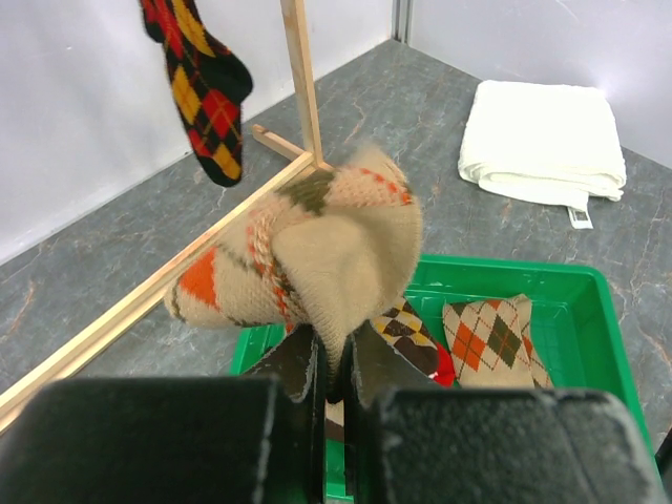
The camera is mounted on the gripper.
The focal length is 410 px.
Between pixel column 11, row 308 and pixel column 229, row 248, what's the distance, in inches? Answer in JSON. -> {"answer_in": 22.6}
What distance is pixel column 314, row 145 from the camera at, in inches? Answer in JSON. -> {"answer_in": 22.5}
Report the depth value at pixel column 529, row 364. Report lengths in inches. Answer in JSON. -> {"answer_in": 16.6}
How much farther away does pixel column 147, row 350 sit than pixel column 229, row 248, in inches? Answer in JSON. -> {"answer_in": 14.6}
In this picture, how far from the camera is pixel column 605, row 152, in inches? Answer in JSON. -> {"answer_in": 22.0}
Tell me how far into the scene pixel column 53, row 287 sits, measured from the camera. Report lengths in inches. Answer in JSON. -> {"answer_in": 20.9}
In this picture, how far from the camera is pixel column 11, row 308, in inches? Answer in JSON. -> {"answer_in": 20.4}
Estimate the distance that separates pixel column 529, row 364 and pixel column 314, row 145. Report lengths in inches. Answer in JSON. -> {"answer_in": 15.1}
